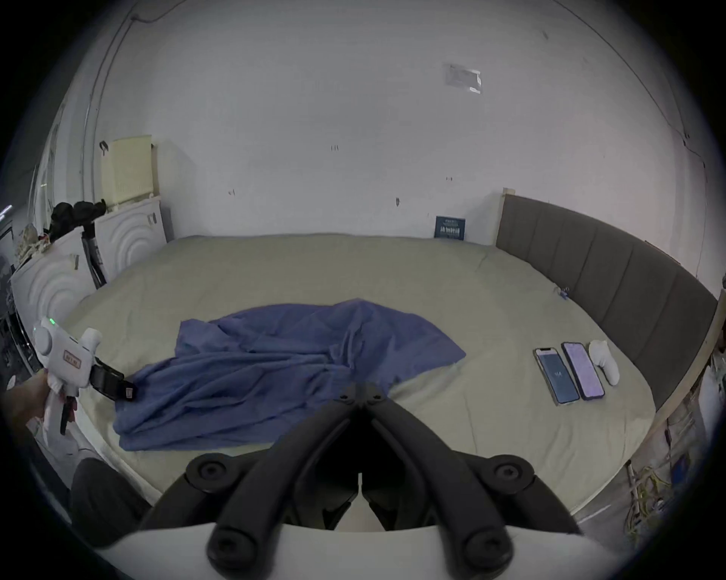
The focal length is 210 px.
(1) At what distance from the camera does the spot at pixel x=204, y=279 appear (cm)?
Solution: 59.4
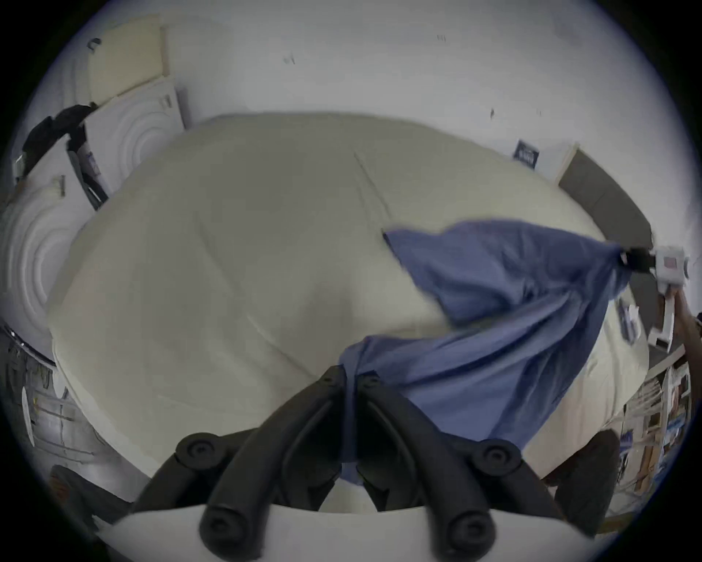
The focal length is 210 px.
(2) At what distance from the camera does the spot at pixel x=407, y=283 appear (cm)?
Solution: 23.3
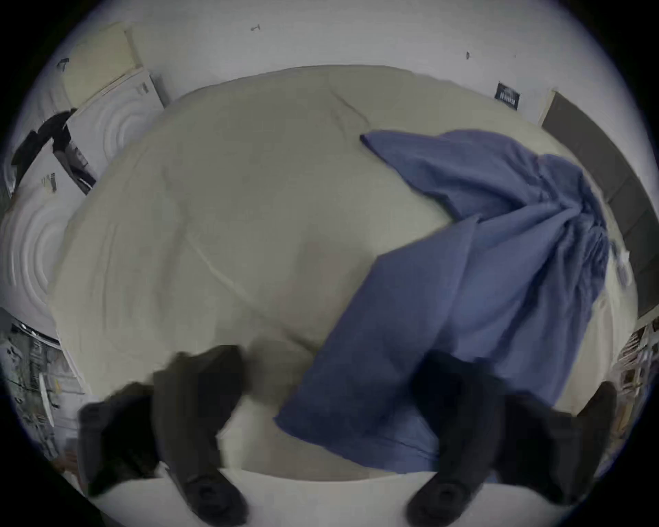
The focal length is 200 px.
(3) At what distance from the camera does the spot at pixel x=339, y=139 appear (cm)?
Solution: 18.9
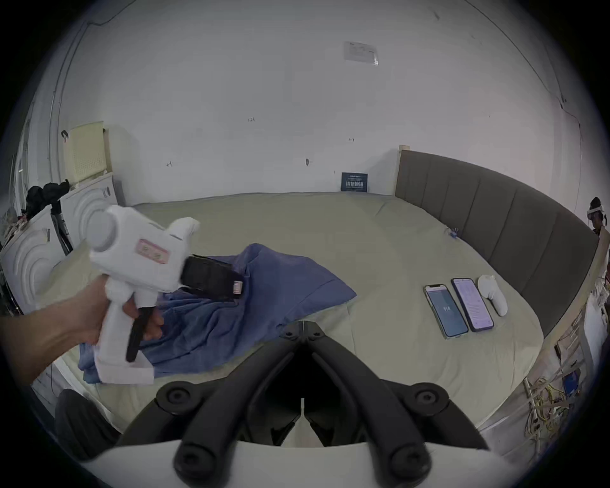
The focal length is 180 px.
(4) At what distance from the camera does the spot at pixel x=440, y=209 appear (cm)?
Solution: 62.8
